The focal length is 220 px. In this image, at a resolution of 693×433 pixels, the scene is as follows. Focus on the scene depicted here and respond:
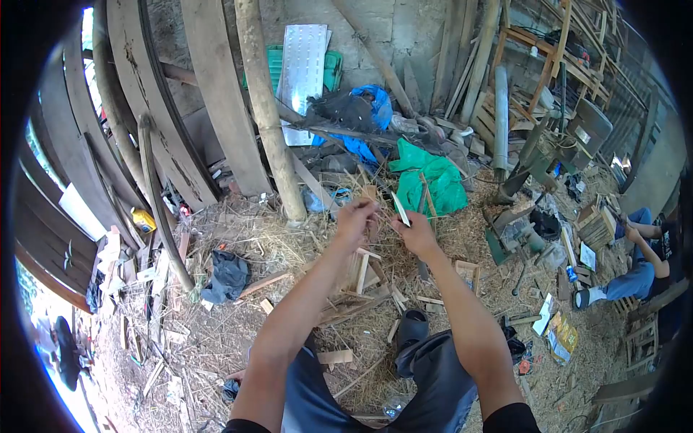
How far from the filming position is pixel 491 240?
82.0 cm

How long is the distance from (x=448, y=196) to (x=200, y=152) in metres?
1.195

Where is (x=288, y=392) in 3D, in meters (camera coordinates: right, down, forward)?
(-0.113, 0.288, 0.284)

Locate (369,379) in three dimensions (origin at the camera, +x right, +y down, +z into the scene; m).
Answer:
(0.051, 0.549, 0.637)

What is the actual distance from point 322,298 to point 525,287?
0.973m

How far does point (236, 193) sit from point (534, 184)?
6.089 feet

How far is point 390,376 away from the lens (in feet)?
2.152

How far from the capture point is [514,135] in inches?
46.96

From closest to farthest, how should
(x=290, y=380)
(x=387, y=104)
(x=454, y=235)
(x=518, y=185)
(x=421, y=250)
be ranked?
(x=290, y=380)
(x=421, y=250)
(x=518, y=185)
(x=454, y=235)
(x=387, y=104)

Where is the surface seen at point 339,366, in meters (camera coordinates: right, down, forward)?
(-0.055, 0.517, 0.681)

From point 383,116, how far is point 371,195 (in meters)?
0.467

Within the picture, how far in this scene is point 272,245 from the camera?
881mm

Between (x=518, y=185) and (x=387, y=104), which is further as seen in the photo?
(x=387, y=104)

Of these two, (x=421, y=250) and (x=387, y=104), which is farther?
(x=387, y=104)

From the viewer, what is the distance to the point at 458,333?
287 mm

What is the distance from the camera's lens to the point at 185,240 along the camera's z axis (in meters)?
0.872

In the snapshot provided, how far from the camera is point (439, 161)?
2.922 feet

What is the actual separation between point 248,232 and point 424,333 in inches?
33.63

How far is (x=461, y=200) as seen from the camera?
2.856 feet

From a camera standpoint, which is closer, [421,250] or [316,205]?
[421,250]

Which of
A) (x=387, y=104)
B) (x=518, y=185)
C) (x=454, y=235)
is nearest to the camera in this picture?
(x=518, y=185)

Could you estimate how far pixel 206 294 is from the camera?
29.83 inches

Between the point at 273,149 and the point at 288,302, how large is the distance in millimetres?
585
